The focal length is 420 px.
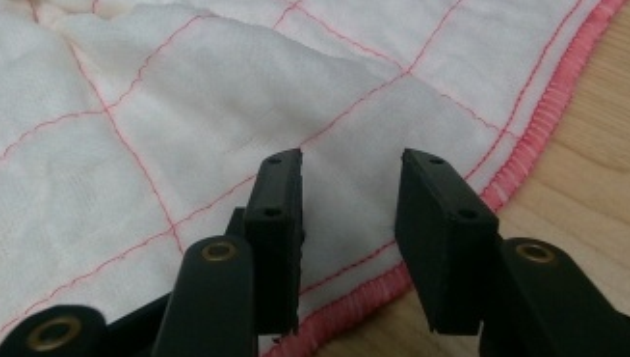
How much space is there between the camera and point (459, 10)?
0.148 metres

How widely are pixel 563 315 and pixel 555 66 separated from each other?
109mm

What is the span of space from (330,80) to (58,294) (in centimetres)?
8.0

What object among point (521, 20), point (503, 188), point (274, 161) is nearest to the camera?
point (274, 161)

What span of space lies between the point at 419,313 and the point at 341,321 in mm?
19

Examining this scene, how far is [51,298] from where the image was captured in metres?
0.088

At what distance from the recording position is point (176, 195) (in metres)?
0.098

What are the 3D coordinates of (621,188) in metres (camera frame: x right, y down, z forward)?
(0.086, 0.003, 0.118)

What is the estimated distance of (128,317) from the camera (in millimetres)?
63

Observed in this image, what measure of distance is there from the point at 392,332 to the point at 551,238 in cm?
5.0

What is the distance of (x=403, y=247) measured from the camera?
0.089 meters

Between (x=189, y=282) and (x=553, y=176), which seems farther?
(x=553, y=176)

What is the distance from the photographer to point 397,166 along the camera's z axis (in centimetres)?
10.1

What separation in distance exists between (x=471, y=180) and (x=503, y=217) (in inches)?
0.66

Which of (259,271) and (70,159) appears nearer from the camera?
(259,271)

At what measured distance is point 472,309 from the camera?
0.073m

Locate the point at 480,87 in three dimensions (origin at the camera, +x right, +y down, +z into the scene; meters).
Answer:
(0.053, -0.029, 0.133)

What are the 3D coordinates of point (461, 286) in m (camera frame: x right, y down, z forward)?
(0.025, 0.018, 0.072)

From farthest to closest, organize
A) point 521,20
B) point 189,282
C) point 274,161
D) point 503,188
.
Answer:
point 521,20, point 503,188, point 274,161, point 189,282

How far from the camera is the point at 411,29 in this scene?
0.142 m

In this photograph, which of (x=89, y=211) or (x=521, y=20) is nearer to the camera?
(x=89, y=211)

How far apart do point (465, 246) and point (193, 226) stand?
58 millimetres

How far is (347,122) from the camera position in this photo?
4.06 inches
